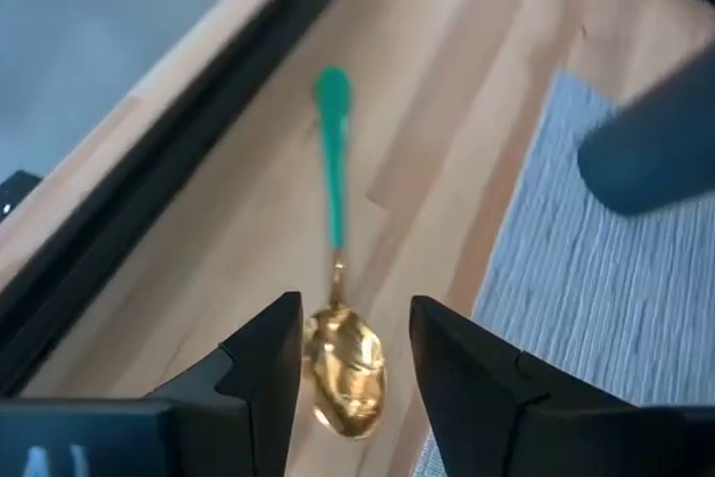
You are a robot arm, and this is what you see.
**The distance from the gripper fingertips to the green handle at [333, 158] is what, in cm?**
10.6 centimetres.

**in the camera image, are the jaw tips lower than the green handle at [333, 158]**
Yes.

